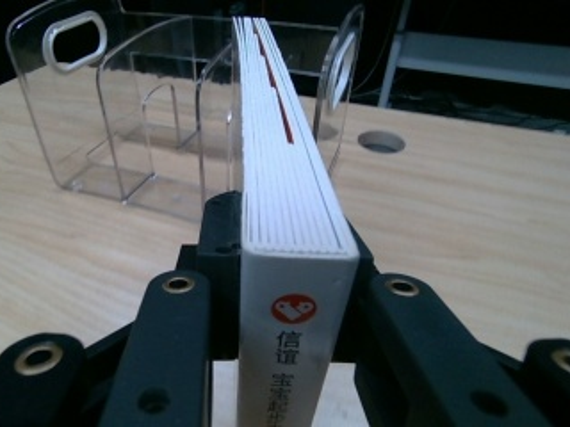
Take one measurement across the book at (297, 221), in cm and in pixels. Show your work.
Real size ≈ 1.9 cm
Opposite edges: (241, 222), (344, 221)
Size in the image = √((344 - 241)² + (222 - 221)²) = 103 px
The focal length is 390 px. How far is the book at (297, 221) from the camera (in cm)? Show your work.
Distance from the camera = focal length · real size / size in the image = 390 · 1.9 / 103 = 7.2 cm
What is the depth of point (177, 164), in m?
0.40
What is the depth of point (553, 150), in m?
0.40
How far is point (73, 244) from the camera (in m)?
0.31
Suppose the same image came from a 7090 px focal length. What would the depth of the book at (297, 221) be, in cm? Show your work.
Distance from the camera = focal length · real size / size in the image = 7090 · 1.9 / 103 = 130.8 cm
